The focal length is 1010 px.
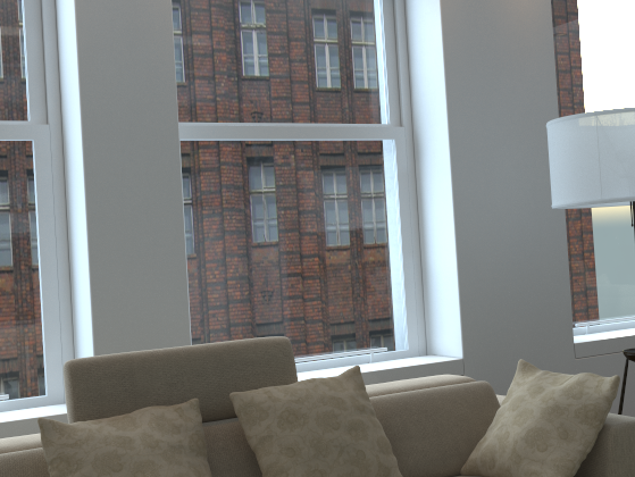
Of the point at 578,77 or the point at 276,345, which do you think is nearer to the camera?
the point at 276,345

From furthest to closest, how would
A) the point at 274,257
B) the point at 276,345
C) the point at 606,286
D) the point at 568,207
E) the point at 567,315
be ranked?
the point at 606,286
the point at 567,315
the point at 274,257
the point at 568,207
the point at 276,345

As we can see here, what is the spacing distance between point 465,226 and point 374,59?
0.99 m

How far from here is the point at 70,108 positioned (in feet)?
13.9

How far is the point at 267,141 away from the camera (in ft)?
15.7

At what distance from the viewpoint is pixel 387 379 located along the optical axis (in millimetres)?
4654

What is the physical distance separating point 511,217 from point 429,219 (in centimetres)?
41

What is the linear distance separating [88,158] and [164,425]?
4.30 ft

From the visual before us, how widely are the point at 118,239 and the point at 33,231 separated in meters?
0.43

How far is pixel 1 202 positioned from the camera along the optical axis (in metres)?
4.28

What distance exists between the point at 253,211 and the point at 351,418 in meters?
1.57

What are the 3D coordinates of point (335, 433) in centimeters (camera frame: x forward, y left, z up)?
(337, -6, -65)

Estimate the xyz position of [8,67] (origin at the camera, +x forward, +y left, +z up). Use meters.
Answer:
(4.34, 1.29, 0.72)

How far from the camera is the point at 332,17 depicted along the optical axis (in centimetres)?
502

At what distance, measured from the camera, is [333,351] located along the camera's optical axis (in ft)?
16.1

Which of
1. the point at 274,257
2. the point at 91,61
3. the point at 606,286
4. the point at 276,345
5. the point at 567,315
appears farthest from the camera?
the point at 606,286

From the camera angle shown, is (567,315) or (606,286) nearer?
(567,315)

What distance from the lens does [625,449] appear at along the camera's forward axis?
3.37 m

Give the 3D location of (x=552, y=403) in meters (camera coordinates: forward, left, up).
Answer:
(3.48, -0.82, -0.58)

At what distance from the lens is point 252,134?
15.6 ft

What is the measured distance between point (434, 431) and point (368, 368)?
1.05m

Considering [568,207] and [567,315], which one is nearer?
[568,207]

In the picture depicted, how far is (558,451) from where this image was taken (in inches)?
132
